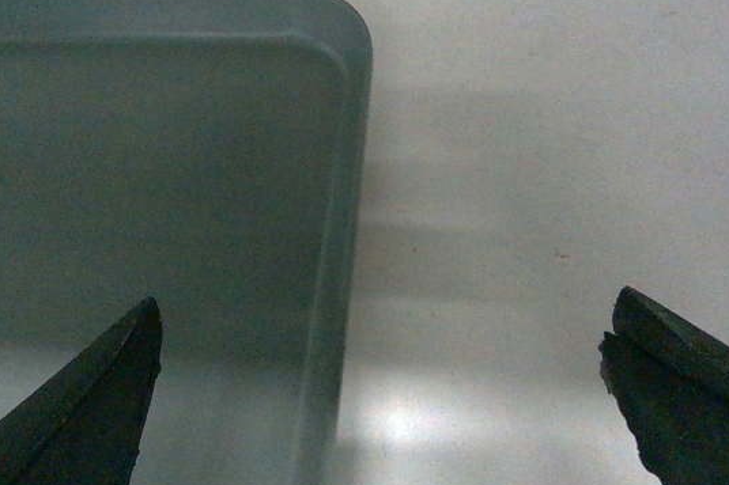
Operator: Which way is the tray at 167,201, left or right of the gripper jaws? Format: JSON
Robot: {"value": "left"}
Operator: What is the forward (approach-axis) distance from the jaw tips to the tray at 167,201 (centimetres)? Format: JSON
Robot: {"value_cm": 5.9}
